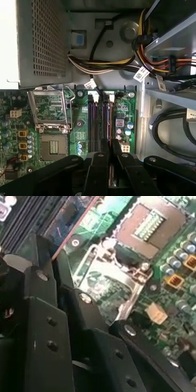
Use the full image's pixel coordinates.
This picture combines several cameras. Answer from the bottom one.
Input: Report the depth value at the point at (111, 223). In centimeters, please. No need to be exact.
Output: 23 cm
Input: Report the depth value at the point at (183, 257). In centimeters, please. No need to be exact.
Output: 25 cm
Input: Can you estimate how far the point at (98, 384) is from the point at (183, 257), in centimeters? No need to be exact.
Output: 18 cm
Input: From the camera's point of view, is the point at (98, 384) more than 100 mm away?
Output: No
